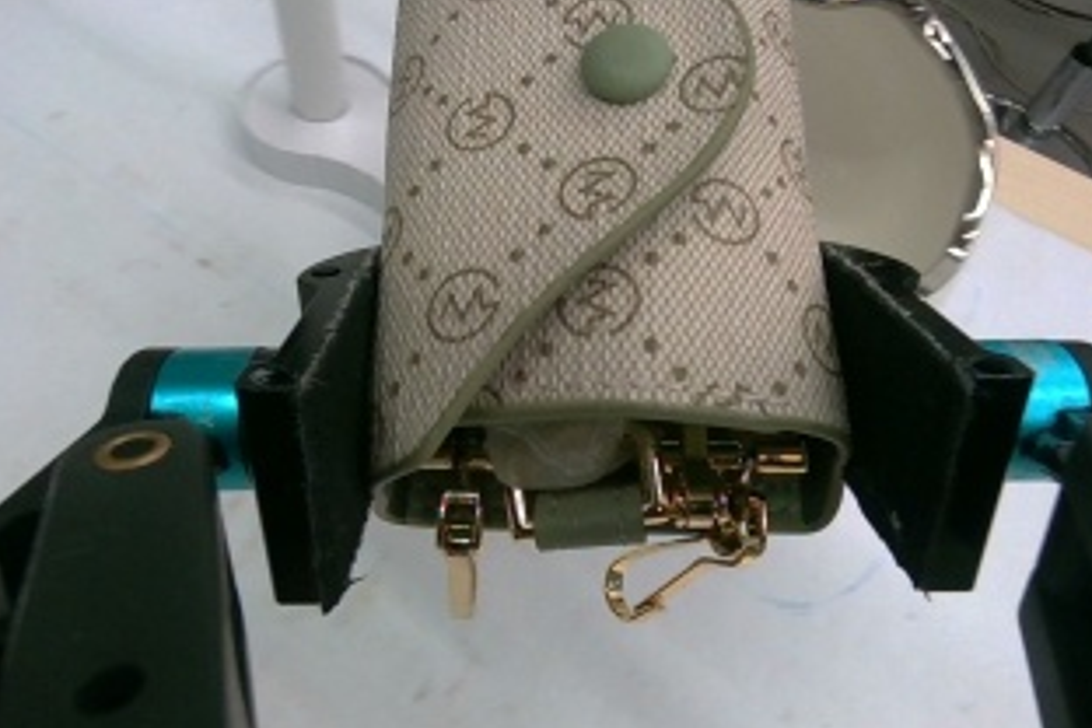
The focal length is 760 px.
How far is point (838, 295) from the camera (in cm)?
9.9
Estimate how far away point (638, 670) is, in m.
0.197
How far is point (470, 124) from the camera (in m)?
0.097
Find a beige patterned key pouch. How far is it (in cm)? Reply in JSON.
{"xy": [603, 299], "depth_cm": 8.8}
